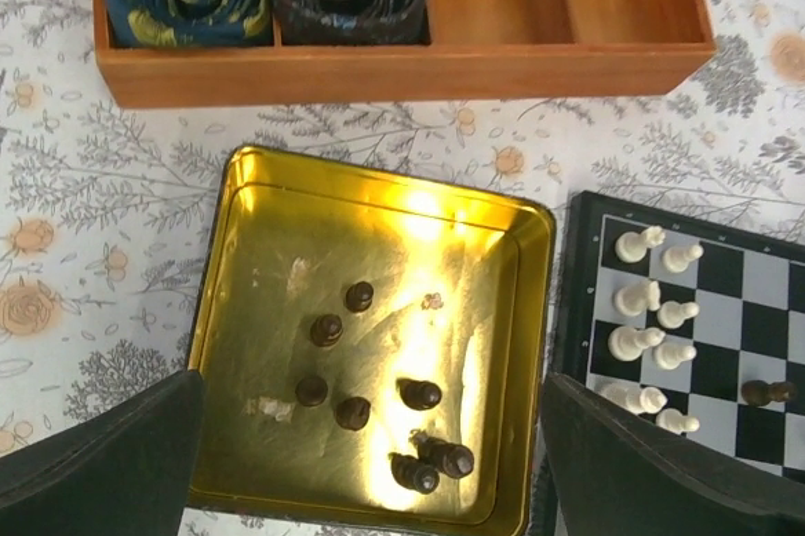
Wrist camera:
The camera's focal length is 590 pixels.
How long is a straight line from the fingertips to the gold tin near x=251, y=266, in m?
Estimated at 0.191 m.
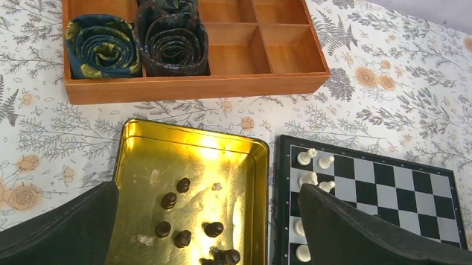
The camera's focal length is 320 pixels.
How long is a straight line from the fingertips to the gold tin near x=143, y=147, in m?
Estimated at 0.256 m.
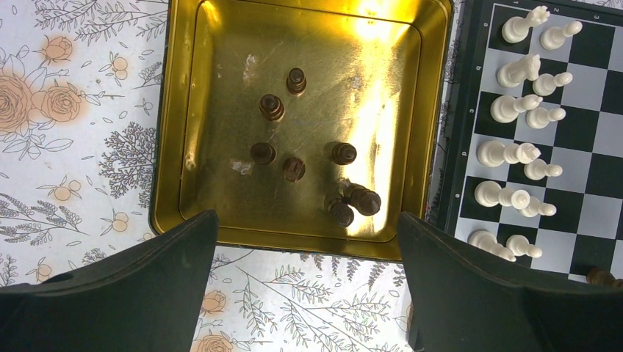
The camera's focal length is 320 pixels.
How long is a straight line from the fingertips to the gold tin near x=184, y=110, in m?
Estimated at 0.128 m.
